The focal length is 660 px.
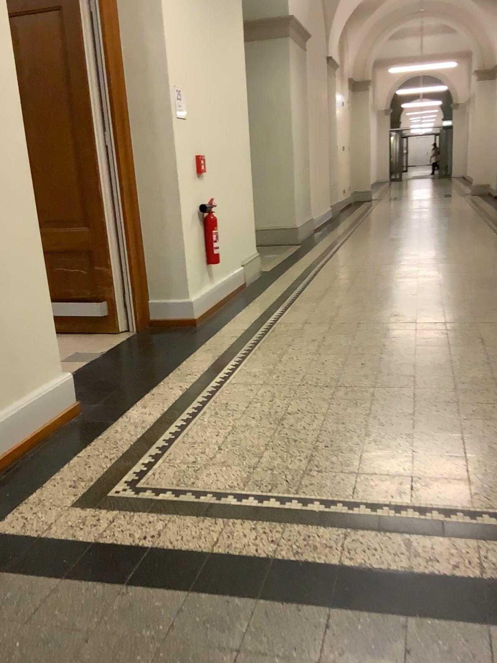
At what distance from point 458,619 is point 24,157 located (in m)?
2.58

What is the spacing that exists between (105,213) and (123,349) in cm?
100

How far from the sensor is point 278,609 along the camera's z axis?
1752 millimetres

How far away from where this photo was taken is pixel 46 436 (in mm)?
3035

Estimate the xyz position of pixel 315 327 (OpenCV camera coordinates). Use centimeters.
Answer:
(48, -3, 472)

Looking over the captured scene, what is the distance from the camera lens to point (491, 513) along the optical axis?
2153mm

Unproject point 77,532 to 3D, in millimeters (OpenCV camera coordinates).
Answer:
(-578, 677, 2198)

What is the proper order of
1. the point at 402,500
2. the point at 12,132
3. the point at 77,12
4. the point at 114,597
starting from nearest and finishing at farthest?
the point at 114,597 → the point at 402,500 → the point at 12,132 → the point at 77,12

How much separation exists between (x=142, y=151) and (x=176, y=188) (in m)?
0.35

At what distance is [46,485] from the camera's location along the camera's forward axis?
2.55m

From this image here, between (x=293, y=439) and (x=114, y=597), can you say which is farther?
(x=293, y=439)

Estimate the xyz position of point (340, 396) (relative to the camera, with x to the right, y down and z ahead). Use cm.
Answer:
(47, 33, 335)

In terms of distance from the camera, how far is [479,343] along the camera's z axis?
13.3 ft

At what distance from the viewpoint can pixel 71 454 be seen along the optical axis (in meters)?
2.82

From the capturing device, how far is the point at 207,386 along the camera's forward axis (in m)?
3.63

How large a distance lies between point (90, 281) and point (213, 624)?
3.58 metres

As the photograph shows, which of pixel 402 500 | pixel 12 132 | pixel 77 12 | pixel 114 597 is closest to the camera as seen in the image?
pixel 114 597

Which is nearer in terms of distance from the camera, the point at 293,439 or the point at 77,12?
the point at 293,439

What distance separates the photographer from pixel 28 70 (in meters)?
4.63

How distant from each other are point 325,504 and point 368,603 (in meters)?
0.55

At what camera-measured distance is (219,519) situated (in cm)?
223

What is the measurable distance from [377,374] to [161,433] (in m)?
1.30
